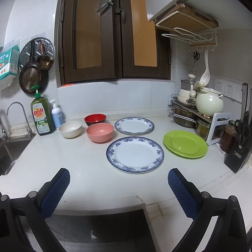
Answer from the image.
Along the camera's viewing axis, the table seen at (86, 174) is 343 mm out.
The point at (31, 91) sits 523 mm from the camera.
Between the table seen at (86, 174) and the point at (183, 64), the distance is 845 mm.
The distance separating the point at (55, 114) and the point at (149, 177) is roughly 578 mm.
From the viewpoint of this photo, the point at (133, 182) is 322 mm away.
